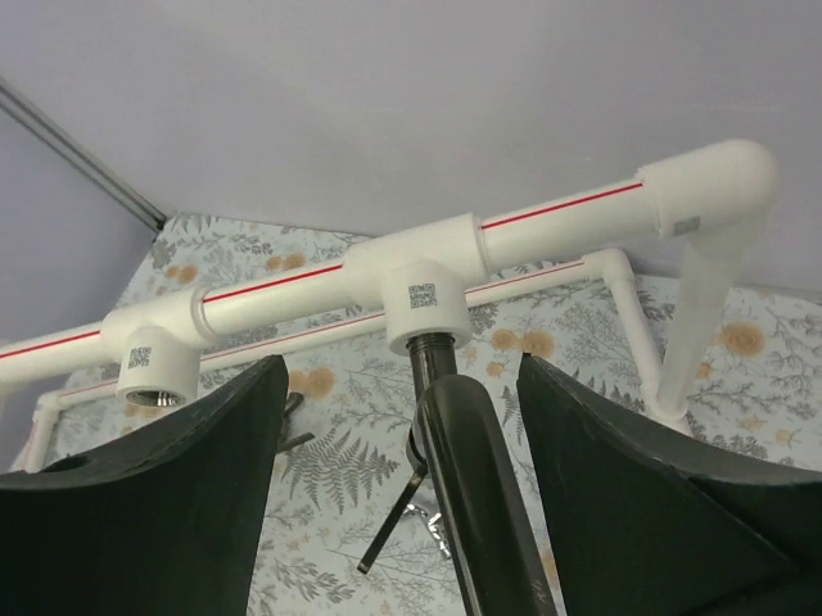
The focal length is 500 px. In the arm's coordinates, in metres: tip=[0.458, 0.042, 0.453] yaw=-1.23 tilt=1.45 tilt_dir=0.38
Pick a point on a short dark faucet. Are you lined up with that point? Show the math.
Short dark faucet: at (455, 435)
Going straight down, the gripper lands at: (431, 410)
Offset right in the picture: about 0.008 m
Offset up in the picture: about -0.010 m
Picture right, in the arm's axes = (cos(yaw), sin(yaw)) = (cos(-1.23), sin(-1.23)) = (0.334, -0.942)
Picture up, in the arm's axes = (-sin(yaw), cos(yaw)) = (0.942, 0.334)
Move = offset right * picture right + offset up * picture up = 0.008 * (0.334, -0.942) + (-0.010) * (0.942, 0.334) = (-0.007, -0.011) m
Target = tip + move = (0.458, 0.042) + (-0.007, -0.011) = (0.451, 0.031) m
Length of the move = sqrt((-0.007)^2 + (-0.011)^2) = 0.013 m
Lined up (within 0.02 m)? 0.013 < 0.02, so yes
